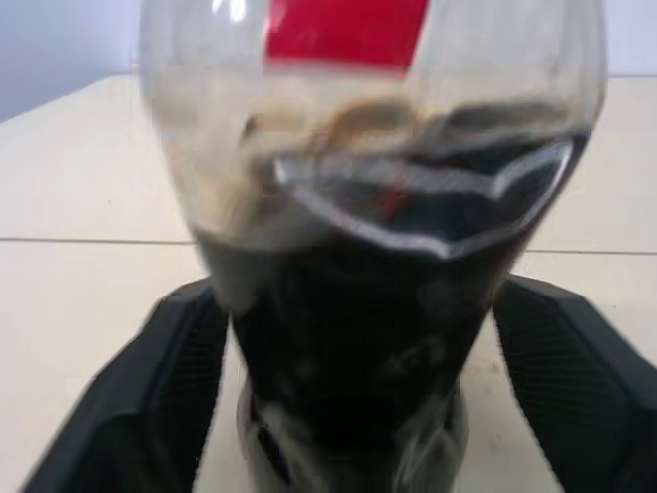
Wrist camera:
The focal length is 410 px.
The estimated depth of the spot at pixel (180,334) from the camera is 6.8 centimeters.
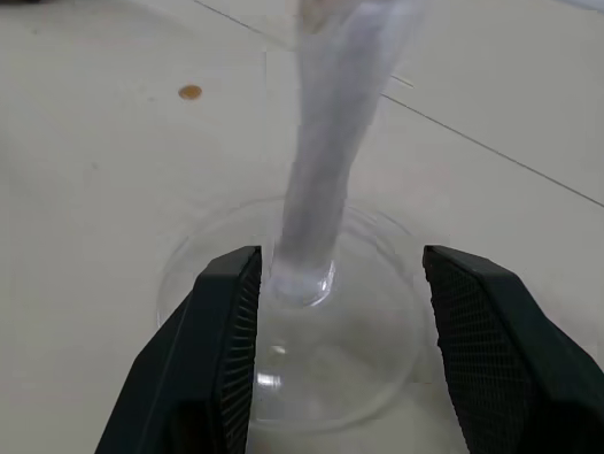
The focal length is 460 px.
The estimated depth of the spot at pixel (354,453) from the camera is 9.9 centimeters.
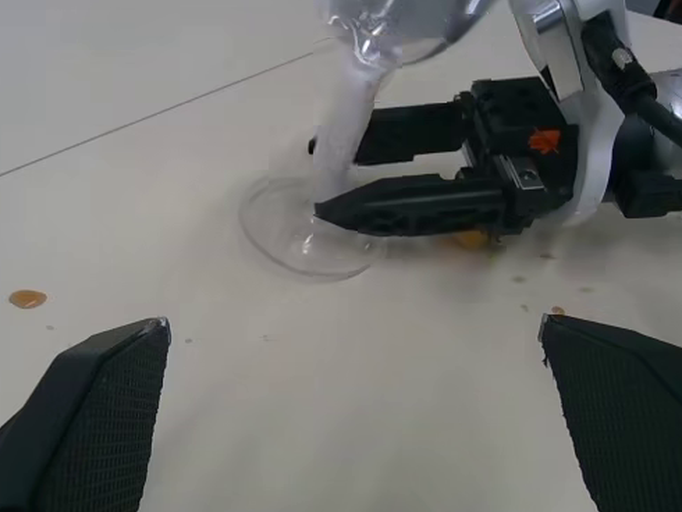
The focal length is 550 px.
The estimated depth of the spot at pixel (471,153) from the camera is 26.2 centimeters.
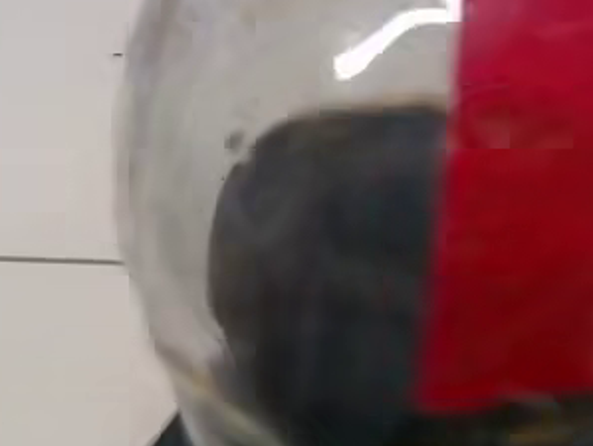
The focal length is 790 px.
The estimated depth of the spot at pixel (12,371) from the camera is 18.4 centimeters.
